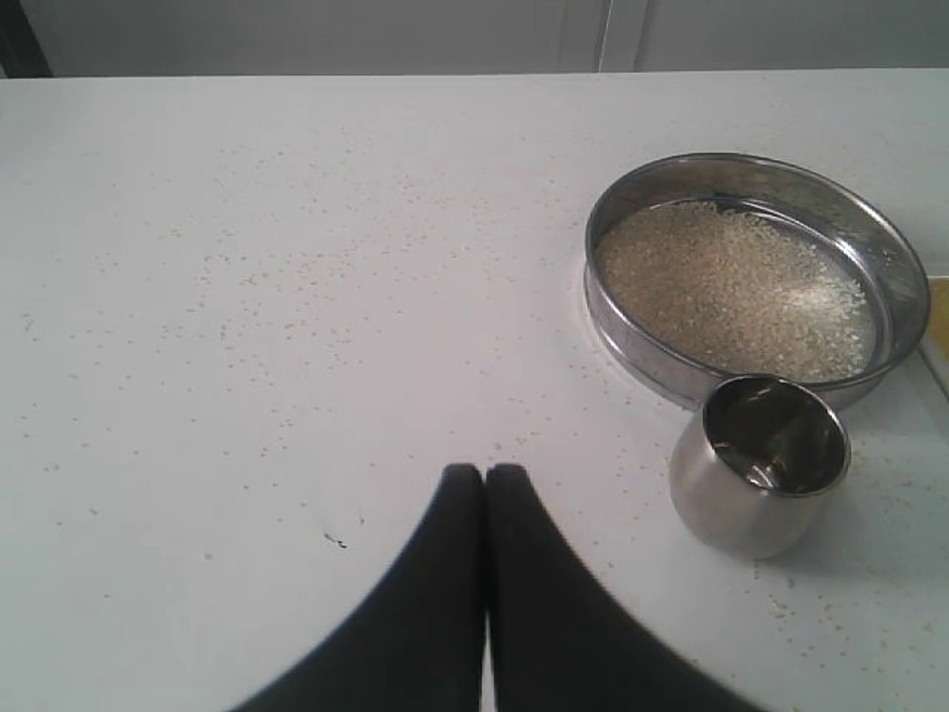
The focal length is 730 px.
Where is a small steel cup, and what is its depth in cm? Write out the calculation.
Pixel: (762, 453)
Endpoints: (702, 541), (807, 390)
Size in the image = √((807 - 702)² + (541 - 390)²) = 184 px
True size ≈ 9.1 cm
Distance from the camera = focal length × true size / size in the image = 730 × 9.1 / 184 = 36.1 cm
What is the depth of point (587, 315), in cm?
48.3
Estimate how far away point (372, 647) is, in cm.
6.9
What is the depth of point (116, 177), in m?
0.564
